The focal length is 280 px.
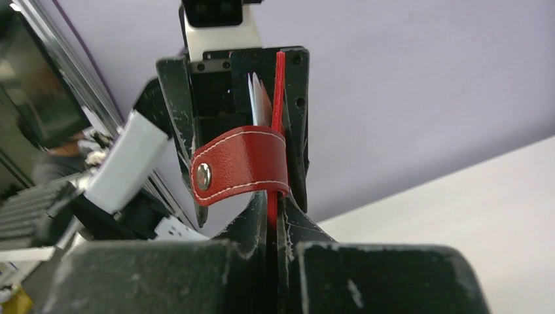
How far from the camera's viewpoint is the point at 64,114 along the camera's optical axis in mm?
550

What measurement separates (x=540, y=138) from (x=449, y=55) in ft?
1.125

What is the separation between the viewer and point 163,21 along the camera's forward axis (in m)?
0.594

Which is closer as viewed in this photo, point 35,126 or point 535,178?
point 535,178

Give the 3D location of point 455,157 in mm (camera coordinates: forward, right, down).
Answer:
(732, 467, -2)

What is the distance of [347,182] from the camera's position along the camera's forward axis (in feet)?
2.510

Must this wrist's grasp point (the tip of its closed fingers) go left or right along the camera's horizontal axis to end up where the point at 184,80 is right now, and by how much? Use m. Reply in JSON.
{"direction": "left", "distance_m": 0.064}

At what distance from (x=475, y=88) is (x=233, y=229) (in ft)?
2.522

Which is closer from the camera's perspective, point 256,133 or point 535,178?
point 256,133

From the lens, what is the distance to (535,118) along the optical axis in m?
0.687

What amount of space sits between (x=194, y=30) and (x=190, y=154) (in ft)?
0.334

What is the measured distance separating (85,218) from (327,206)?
22.78 inches

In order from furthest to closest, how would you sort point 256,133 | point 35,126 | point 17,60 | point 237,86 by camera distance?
point 35,126, point 17,60, point 237,86, point 256,133

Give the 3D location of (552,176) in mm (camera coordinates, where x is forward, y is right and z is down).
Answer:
(581, 572, 39)

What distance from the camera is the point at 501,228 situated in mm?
530

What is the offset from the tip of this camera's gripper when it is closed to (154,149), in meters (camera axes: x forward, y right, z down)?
(0.199, -0.149, -0.027)

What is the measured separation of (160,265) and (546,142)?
2.995ft

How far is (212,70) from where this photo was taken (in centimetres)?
22.0

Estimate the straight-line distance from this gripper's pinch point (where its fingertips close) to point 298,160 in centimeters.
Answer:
5.6

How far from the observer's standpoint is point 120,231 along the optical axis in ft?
1.333

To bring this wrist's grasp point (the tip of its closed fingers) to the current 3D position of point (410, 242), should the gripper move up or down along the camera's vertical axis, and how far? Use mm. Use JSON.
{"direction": "down", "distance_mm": 161}

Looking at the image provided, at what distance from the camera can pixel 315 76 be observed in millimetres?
646

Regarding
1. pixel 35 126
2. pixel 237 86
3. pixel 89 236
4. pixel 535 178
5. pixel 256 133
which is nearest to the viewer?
pixel 256 133

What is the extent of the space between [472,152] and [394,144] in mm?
206

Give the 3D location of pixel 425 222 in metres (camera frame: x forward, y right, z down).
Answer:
(0.619, 0.328, 0.143)

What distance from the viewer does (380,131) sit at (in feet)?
2.306

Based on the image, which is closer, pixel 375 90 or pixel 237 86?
pixel 237 86
